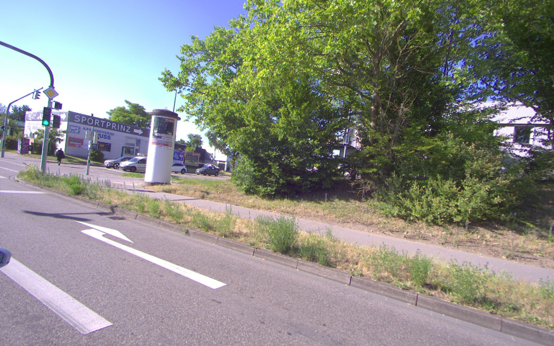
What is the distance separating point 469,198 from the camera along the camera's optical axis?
8.93 metres

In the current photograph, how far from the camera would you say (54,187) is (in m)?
11.2

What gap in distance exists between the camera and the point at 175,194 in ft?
43.5

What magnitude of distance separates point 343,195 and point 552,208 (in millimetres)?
6635

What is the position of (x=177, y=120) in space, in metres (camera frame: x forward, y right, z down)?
(16.62, -5.86, -3.39)

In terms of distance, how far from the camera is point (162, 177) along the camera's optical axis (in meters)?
15.8

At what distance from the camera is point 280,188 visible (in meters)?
11.9

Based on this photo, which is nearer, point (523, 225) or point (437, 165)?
point (523, 225)

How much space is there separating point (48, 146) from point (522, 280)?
47.6m

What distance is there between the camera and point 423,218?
912 centimetres

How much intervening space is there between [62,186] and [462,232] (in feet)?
46.8

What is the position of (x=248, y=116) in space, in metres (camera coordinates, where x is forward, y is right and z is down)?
(11.81, -1.25, -2.56)

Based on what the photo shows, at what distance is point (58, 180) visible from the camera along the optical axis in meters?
13.2

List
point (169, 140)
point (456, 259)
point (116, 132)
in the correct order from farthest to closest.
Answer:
point (116, 132) → point (169, 140) → point (456, 259)

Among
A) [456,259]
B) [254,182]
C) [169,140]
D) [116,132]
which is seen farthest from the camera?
[116,132]

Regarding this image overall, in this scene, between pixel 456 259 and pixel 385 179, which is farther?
pixel 385 179

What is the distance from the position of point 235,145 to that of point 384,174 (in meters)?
6.12

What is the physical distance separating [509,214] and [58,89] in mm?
18701

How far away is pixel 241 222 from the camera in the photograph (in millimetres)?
7873

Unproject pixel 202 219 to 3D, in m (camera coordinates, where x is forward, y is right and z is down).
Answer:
(6.90, -1.83, 0.90)

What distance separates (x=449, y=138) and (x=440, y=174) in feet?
3.90

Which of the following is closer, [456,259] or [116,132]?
[456,259]

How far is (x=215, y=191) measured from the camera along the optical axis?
13509mm
